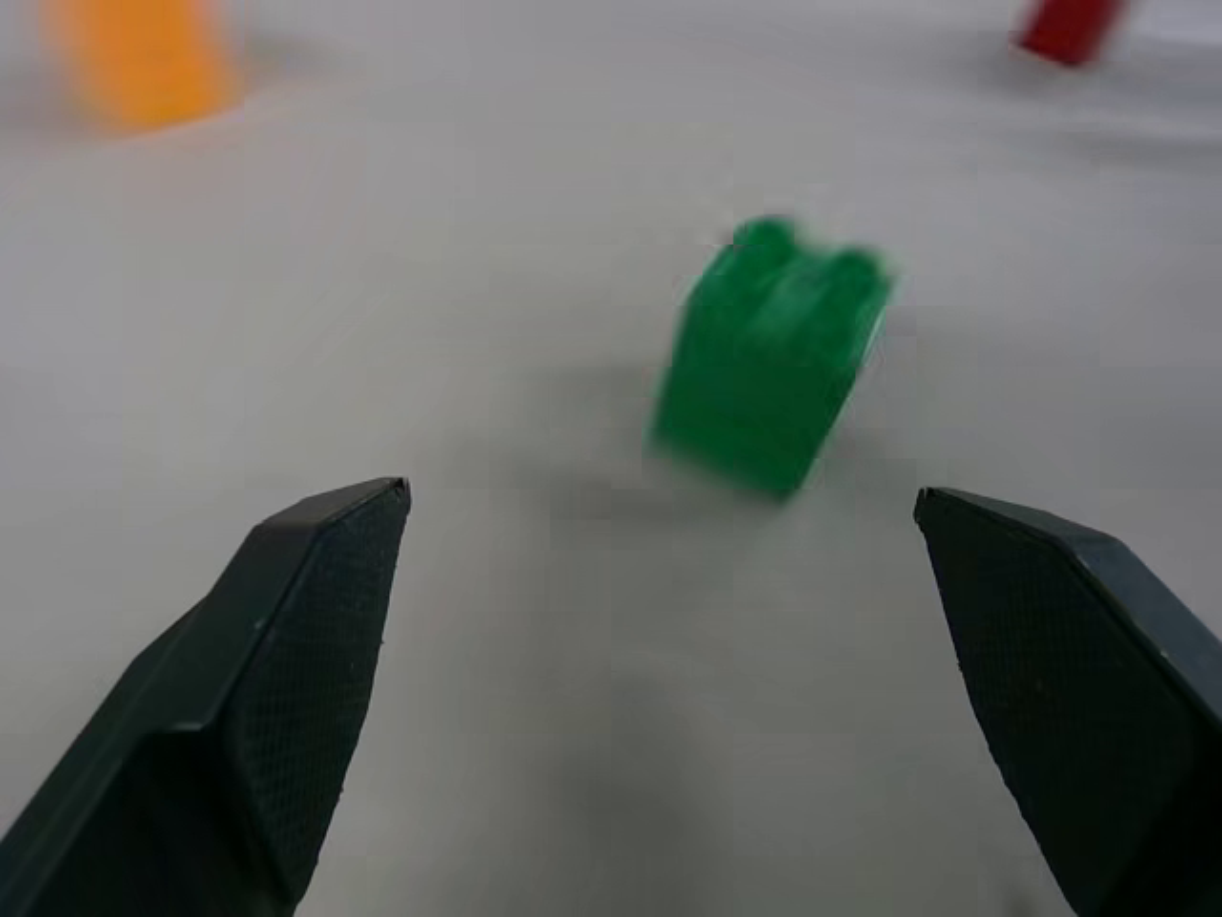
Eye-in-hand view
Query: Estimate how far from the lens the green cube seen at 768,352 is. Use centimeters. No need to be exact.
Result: 13 centimeters
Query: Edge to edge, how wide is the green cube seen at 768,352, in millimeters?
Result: 32 millimeters
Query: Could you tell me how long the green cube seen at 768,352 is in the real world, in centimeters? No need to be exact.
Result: 5 centimeters
